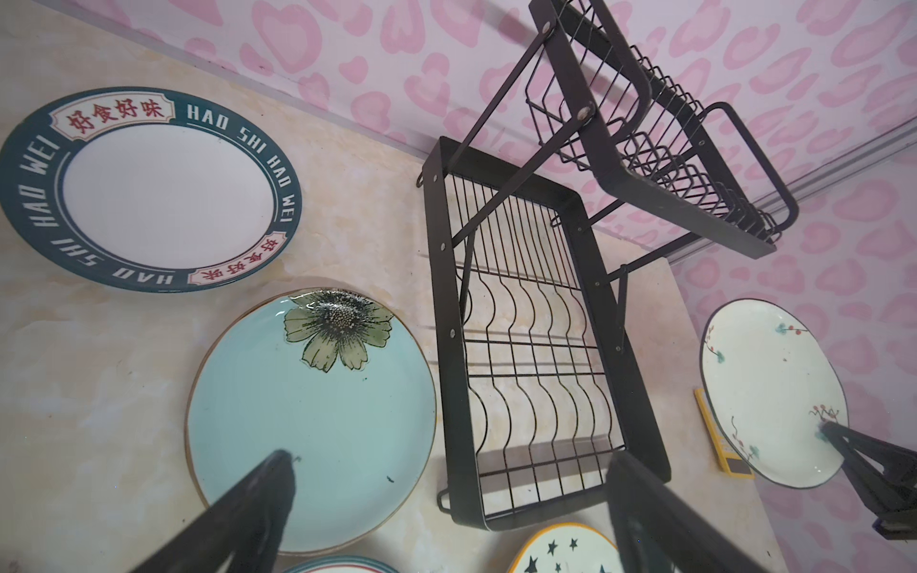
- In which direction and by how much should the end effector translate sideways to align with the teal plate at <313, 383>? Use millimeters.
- 118 mm left or so.
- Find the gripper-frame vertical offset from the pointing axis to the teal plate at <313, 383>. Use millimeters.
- It's 116 mm down in the gripper's frame.
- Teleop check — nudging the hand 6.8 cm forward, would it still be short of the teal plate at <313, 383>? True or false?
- true
